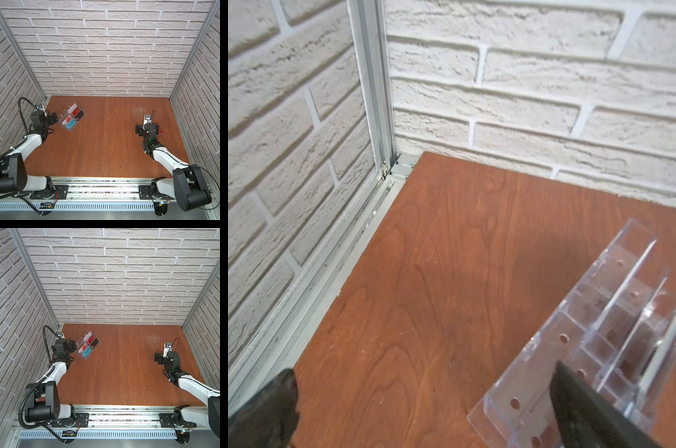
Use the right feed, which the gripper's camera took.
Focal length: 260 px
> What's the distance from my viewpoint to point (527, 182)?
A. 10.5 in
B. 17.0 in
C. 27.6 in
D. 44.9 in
B.
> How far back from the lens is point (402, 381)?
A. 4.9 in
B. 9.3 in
B.
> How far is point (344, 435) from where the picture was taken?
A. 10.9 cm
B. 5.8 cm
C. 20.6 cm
C.
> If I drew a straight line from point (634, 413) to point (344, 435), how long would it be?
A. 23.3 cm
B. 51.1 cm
A.
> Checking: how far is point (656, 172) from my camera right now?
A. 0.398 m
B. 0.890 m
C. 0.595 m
A.
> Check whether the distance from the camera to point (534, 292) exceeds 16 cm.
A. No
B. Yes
B.
